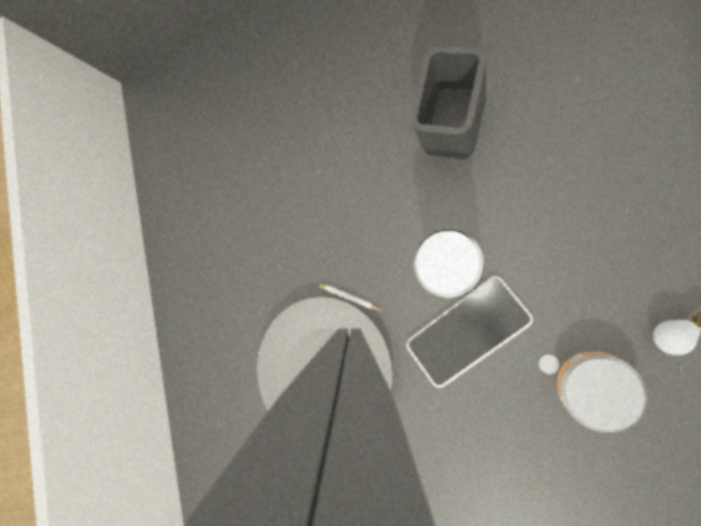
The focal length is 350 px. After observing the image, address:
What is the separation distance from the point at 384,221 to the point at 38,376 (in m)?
0.495

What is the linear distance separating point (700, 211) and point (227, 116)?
70.0cm

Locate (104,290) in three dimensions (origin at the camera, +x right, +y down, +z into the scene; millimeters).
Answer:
(-384, 43, 601)

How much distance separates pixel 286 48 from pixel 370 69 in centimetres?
16.0

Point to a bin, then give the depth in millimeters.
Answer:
(450,101), 486 millimeters

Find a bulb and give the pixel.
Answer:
(681, 333)

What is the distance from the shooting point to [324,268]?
544 mm

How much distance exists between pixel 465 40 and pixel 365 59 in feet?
0.492

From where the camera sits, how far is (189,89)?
67.4 centimetres

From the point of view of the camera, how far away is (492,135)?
0.463 metres

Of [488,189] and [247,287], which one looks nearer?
[488,189]

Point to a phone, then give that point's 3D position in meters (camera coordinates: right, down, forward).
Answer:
(469, 332), at (0.160, 0.091, 0.449)

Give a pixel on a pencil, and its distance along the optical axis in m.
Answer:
(348, 297), 0.519 m

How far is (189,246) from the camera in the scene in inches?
25.46

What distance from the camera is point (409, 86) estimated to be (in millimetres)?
514

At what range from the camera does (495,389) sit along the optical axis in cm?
43.9

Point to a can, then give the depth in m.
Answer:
[449, 263], 0.367 m

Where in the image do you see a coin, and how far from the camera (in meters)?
(548, 364), 0.416 meters

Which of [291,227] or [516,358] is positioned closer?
[516,358]

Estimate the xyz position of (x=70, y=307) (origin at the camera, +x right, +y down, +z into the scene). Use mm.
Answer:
(-397, 64, 551)

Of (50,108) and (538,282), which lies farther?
(50,108)

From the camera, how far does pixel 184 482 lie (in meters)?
0.612

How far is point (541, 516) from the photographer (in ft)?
1.341
